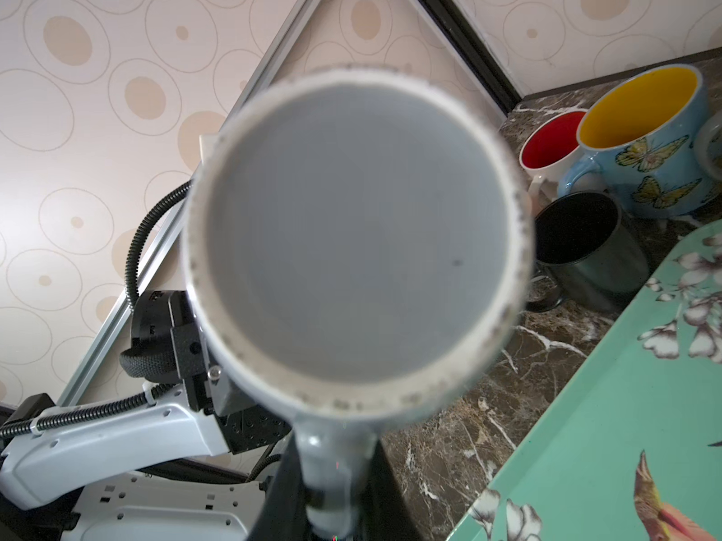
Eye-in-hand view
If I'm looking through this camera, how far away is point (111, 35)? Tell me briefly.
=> The camera sees point (111, 35) at a depth of 16.4 inches.
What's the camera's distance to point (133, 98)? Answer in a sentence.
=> The distance from the camera to point (133, 98) comes out to 17.6 inches.
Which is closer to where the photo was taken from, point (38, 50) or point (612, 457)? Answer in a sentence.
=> Out of point (38, 50) and point (612, 457), closest to the camera is point (612, 457).
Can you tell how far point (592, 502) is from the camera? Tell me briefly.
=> The range from the camera to point (592, 502) is 11.0 inches.
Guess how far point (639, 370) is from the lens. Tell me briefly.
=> Point (639, 370) lies at roughly 11.8 inches from the camera.
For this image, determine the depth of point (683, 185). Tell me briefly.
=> Point (683, 185) sits 12.1 inches from the camera.
